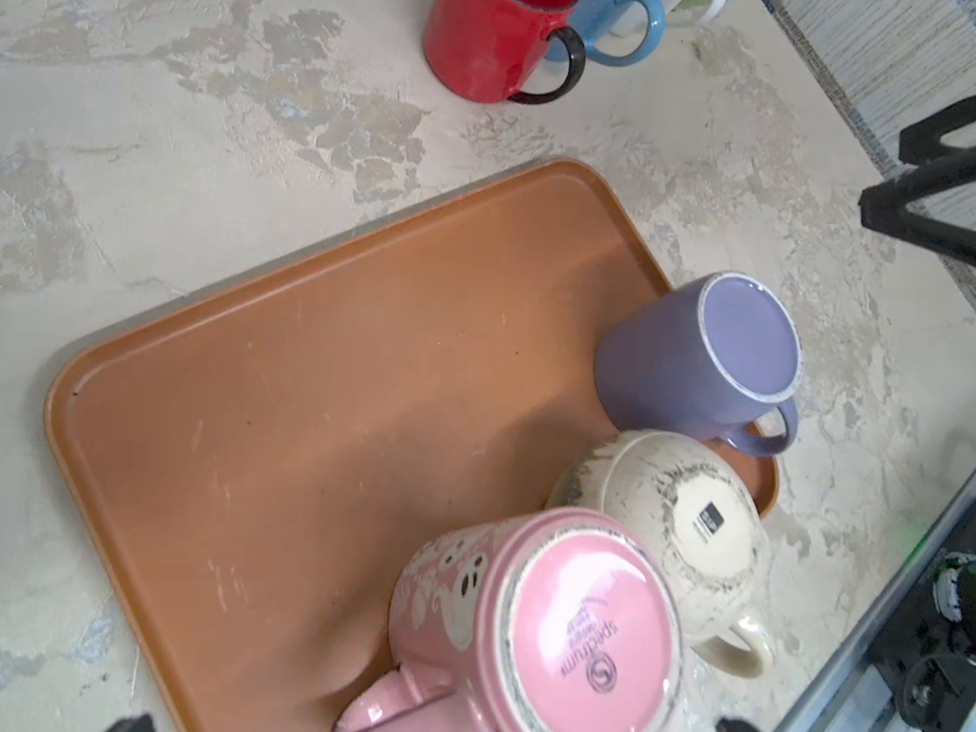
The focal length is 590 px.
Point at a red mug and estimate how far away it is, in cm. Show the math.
Position in the image: (477, 47)
Opposite edges: (434, 0), (578, 0)
Span in pixels = 578 - 434 = 144 px
True span: about 9.5 cm
Depth = focal length * true span / span in pixels = 590 * 9.5 / 144 = 38.9 cm
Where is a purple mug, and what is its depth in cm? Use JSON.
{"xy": [698, 365], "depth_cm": 31.4}
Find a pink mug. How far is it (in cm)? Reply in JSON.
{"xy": [535, 616], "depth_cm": 20.5}
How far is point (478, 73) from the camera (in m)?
0.406
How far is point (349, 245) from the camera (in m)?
0.350
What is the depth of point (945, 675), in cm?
39.0
